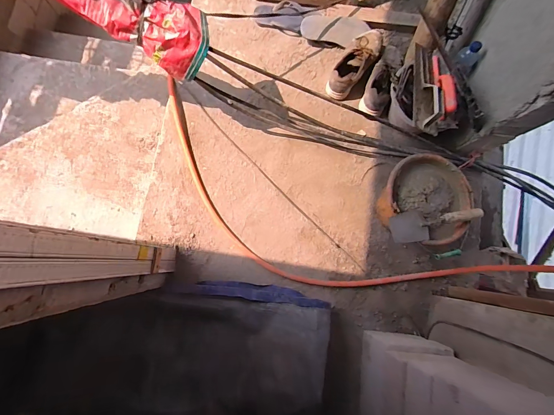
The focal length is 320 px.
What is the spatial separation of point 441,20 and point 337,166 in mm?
584

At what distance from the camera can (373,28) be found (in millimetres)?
1258

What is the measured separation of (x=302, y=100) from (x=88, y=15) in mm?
698

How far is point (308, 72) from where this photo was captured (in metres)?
1.236

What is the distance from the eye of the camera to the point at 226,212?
1.121 metres

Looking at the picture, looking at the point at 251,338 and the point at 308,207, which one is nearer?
the point at 251,338

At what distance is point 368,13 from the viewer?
1255 mm

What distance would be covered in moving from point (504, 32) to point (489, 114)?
10.02 inches

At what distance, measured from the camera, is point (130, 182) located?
1292 mm

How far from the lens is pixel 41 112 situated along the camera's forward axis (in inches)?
58.56

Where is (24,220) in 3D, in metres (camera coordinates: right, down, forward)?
(-0.986, 0.052, 1.237)

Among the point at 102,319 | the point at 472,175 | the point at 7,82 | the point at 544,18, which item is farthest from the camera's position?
the point at 7,82

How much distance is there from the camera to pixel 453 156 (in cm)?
114.2

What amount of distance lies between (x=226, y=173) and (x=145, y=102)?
0.535 meters

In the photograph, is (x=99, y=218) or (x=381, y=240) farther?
(x=99, y=218)

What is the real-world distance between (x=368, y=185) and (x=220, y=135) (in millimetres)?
573

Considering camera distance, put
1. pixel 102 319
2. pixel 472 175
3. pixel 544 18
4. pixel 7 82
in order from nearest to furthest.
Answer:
pixel 544 18, pixel 102 319, pixel 472 175, pixel 7 82

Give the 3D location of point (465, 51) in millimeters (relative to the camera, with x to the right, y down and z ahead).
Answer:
(643, -534, 1090)

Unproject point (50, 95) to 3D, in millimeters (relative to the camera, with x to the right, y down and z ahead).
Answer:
(-1078, -532, 1508)

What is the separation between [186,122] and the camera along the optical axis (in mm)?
1160

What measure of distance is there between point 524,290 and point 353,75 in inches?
75.01

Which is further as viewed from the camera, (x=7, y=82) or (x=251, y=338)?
(x=7, y=82)

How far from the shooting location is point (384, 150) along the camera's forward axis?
1.160 metres
